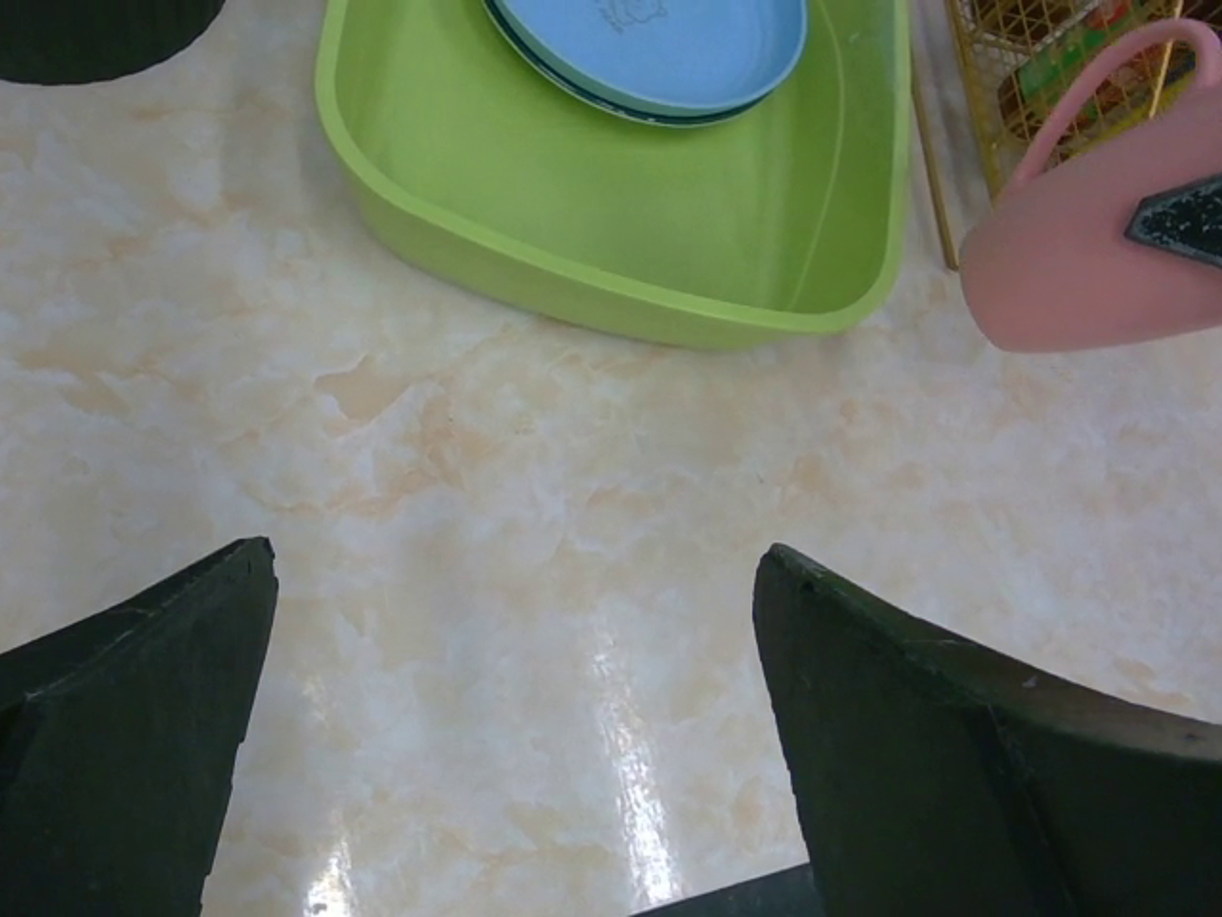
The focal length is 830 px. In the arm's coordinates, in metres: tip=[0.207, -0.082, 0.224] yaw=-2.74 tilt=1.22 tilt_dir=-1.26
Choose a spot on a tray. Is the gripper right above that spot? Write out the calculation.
Tray: pixel (709, 237)
Going straight down, the gripper lands at: (378, 668)
Gap right in the image: about 0.167 m
Gap up in the image: about 0.233 m
Image right, in the arm's axes = (cos(yaw), sin(yaw)) = (cos(-2.74), sin(-2.74)) = (-0.920, -0.391)
Image up, in the arm's axes = (-sin(yaw), cos(yaw)) = (0.391, -0.920)
Move = gap right * image right + gap up * image up = 0.167 * (-0.920, -0.391) + 0.233 * (0.391, -0.920) = (-0.063, -0.280) m
New position = tip + move = (0.207, -0.082) + (-0.063, -0.280) = (0.144, -0.362) m
Distance to move = sqrt((-0.063)^2 + (-0.280)^2) = 0.287 m
Lined up (within 0.02 m)? 0.287 >= 0.02, so no
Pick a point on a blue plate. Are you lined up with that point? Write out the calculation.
Blue plate: pixel (680, 58)
Going straight down, the gripper lands at: (378, 668)
Gap right in the image: about 0.150 m
Gap up in the image: about 0.340 m
Image right, in the arm's axes = (cos(yaw), sin(yaw)) = (cos(-2.74), sin(-2.74)) = (-0.920, -0.391)
Image up, in the arm's axes = (-sin(yaw), cos(yaw)) = (0.391, -0.920)
Move = gap right * image right + gap up * image up = 0.150 * (-0.920, -0.391) + 0.340 * (0.391, -0.920) = (-0.005, -0.371) m
New position = tip + move = (0.207, -0.082) + (-0.005, -0.371) = (0.202, -0.453) m
Distance to move = sqrt((-0.005)^2 + (-0.371)^2) = 0.371 m
Lined up (within 0.02 m)? 0.371 >= 0.02, so no
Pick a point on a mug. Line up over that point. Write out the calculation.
Mug: pixel (1074, 287)
Going straight down, the gripper lands at: (378, 668)
Gap right in the image: about 0.238 m
Gap up in the image: about 0.134 m
Image right, in the arm's axes = (cos(yaw), sin(yaw)) = (cos(-2.74), sin(-2.74)) = (-0.920, -0.391)
Image up, in the arm's axes = (-sin(yaw), cos(yaw)) = (0.391, -0.920)
Move = gap right * image right + gap up * image up = 0.238 * (-0.920, -0.391) + 0.134 * (0.391, -0.920) = (-0.167, -0.216) m
New position = tip + move = (0.207, -0.082) + (-0.167, -0.216) = (0.040, -0.298) m
Distance to move = sqrt((-0.167)^2 + (-0.216)^2) = 0.273 m
Lined up before moving (within 0.02 m)? 0.273 >= 0.02, so no
